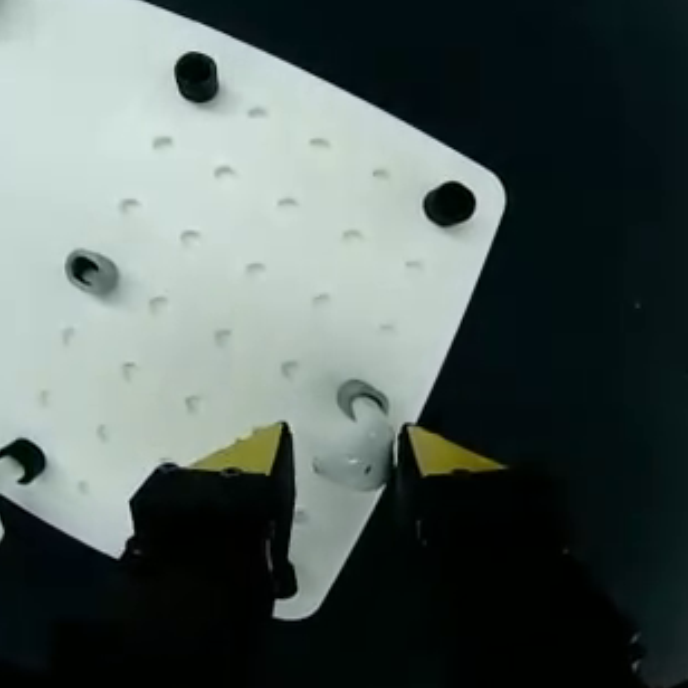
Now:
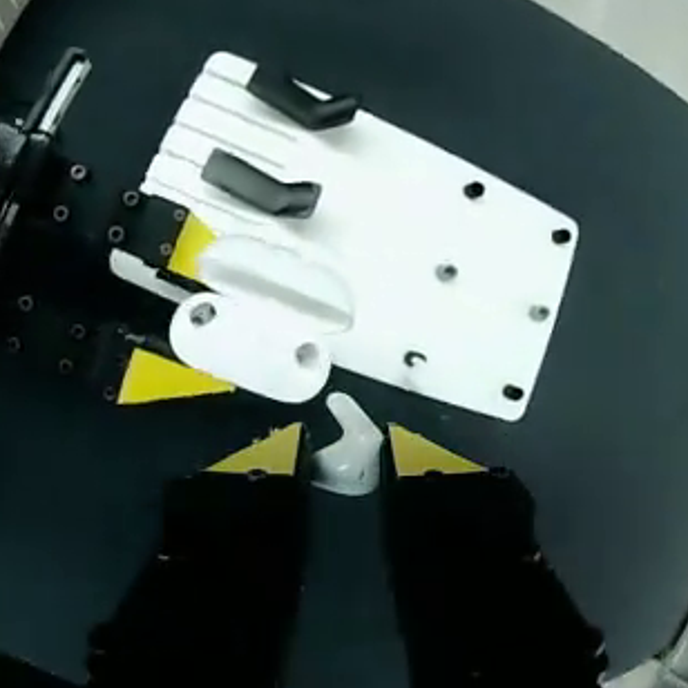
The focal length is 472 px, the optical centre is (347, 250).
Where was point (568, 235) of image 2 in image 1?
[462, 200]
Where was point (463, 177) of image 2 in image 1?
[182, 53]
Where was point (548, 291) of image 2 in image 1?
[397, 343]
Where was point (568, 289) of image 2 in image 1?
[467, 338]
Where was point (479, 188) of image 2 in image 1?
[199, 69]
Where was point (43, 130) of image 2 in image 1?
moved
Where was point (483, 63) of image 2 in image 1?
out of view
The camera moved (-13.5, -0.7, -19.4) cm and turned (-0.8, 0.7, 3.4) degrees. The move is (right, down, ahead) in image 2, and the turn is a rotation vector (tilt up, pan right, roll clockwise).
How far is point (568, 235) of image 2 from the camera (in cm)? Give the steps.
Same point in image 1: (462, 200)
Lens distortion: too large to triangulate
Depth by eye ≈ 32.4 cm
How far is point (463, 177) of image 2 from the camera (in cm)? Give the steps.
Same point in image 1: (182, 53)
Lens distortion: too large to triangulate
Depth by eye ≈ 31.9 cm
